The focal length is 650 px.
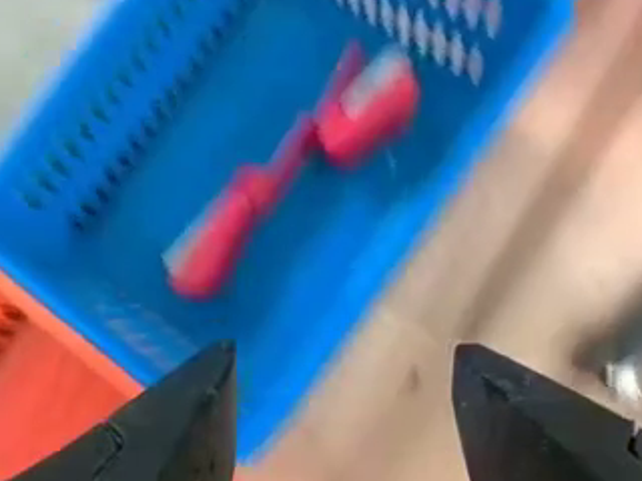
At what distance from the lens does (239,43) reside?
23.1 centimetres

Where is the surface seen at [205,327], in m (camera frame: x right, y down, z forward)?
(-0.039, 0.029, 0.216)

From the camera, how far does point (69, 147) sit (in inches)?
7.78

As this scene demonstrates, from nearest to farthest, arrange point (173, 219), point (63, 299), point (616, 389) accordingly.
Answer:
point (63, 299) < point (616, 389) < point (173, 219)

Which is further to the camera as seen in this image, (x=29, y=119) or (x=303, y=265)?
(x=303, y=265)

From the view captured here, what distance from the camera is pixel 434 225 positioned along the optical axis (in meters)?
0.216

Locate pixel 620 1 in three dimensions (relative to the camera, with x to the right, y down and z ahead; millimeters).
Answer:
(98, -78, 221)

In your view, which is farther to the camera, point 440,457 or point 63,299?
point 440,457

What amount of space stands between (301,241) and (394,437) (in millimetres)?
70

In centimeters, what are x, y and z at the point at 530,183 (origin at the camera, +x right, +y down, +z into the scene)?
(6.7, -1.8, 21.4)

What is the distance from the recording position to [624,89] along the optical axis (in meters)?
0.216

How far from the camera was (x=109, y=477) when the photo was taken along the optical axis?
0.199 ft

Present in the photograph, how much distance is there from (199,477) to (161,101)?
0.550ft

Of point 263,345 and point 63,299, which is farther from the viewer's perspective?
point 263,345

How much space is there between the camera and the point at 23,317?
218mm

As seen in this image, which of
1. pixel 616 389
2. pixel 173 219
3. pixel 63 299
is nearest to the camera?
pixel 63 299

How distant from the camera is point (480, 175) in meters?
0.217

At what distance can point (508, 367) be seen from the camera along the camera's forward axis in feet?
0.310

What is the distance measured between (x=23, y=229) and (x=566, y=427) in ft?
0.551

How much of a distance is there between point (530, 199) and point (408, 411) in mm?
79

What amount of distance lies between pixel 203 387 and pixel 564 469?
0.045 meters

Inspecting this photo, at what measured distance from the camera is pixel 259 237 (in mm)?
221

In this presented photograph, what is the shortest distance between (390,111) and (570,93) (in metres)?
0.061
